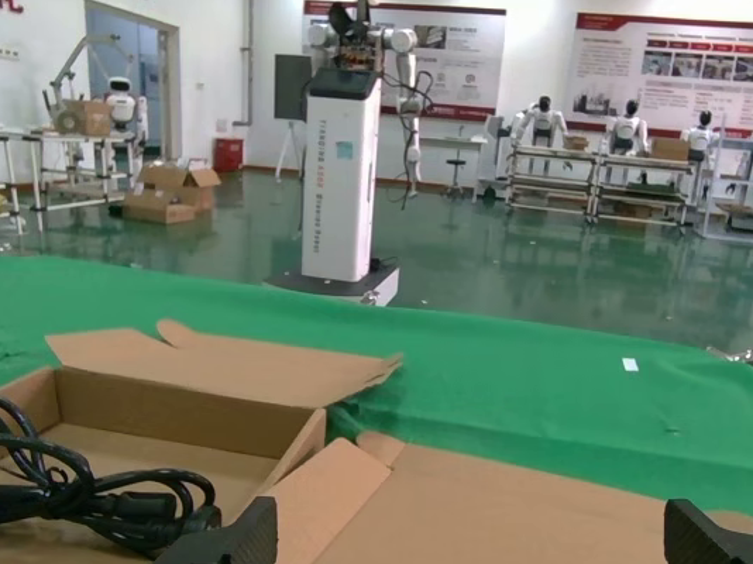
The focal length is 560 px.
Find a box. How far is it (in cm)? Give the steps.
Location: (666, 148)
Edges: (651, 146), (689, 151)
Size in pixels = sqrt((689 - 651)^2 + (151 - 146)^2) = 38 px
True size: about 38.0 cm
Distance = focal length * true size / size in pixels = 560 * 38.0 / 38 = 560.0 cm
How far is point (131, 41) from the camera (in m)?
5.752
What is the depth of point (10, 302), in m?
0.740
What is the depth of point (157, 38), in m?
6.001
